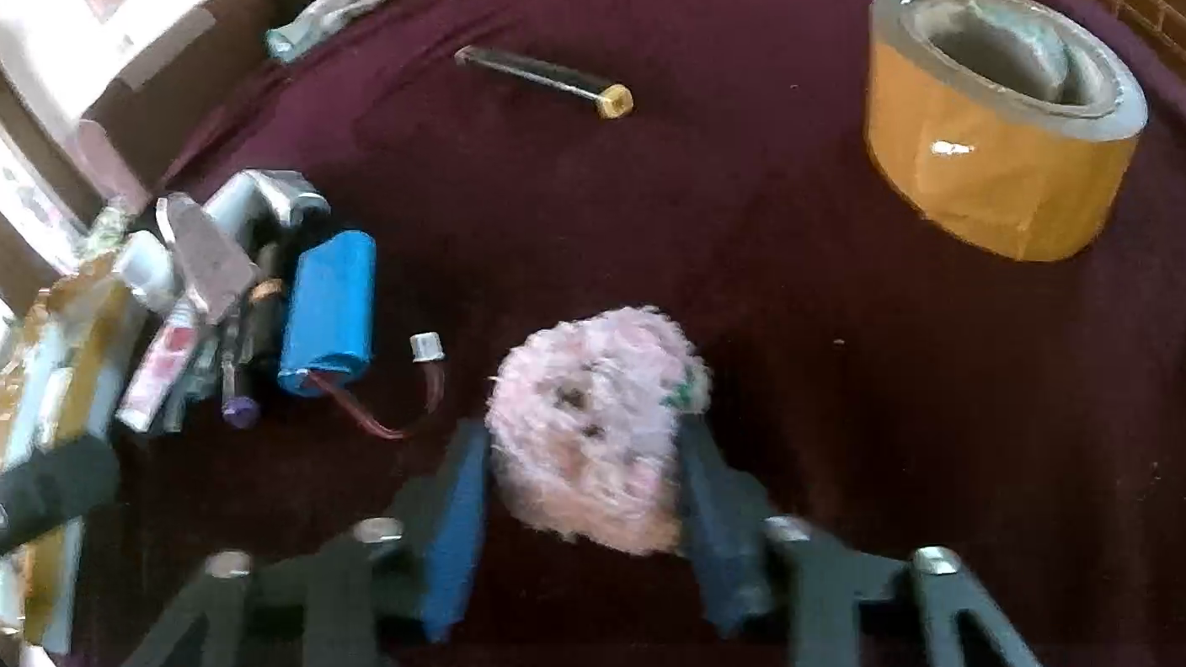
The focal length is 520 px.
Measure the width of the fluffy pink toy near column 588, row 403 from the image. I'd put it at 39 mm.
Calculate the distance from the deep maroon velvety cloth near column 916, row 388 to the brown tape roll near column 1005, row 122. Close to 72 mm.
